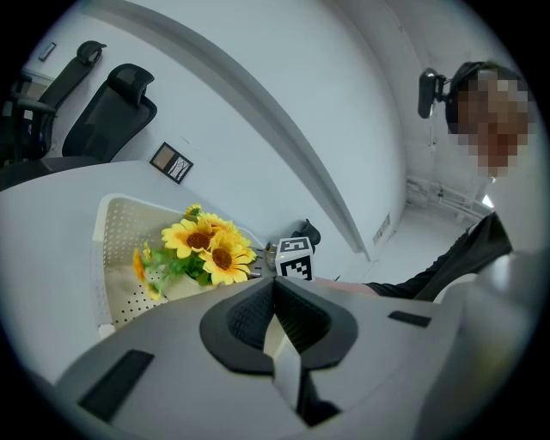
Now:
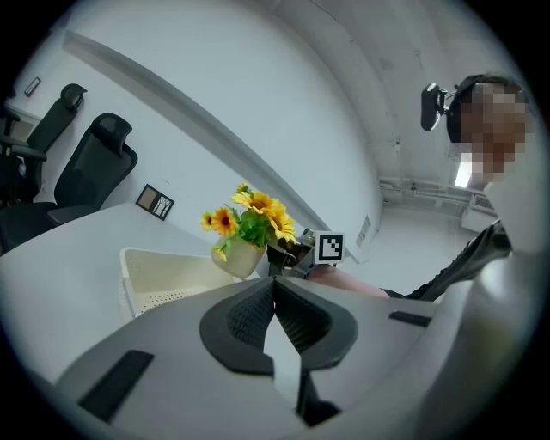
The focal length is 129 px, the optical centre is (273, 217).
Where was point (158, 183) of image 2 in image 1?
[177, 142]
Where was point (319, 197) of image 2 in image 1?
[348, 182]
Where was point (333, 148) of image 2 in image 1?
[370, 133]
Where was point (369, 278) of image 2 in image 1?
[377, 277]
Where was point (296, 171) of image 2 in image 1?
[330, 149]
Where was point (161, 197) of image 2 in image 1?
[179, 157]
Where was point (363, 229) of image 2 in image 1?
[382, 227]
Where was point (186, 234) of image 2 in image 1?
[201, 201]
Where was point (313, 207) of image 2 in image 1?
[340, 192]
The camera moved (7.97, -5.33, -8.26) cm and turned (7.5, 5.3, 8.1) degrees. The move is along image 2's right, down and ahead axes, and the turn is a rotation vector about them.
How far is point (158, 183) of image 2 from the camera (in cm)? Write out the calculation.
Same point in image 1: (177, 142)
Lens distortion: too large to triangulate
Depth by eye ≈ 65.1 cm
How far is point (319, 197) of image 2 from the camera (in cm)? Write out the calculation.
Same point in image 1: (348, 182)
Lens distortion: too large to triangulate
Depth by eye ≈ 118.4 cm
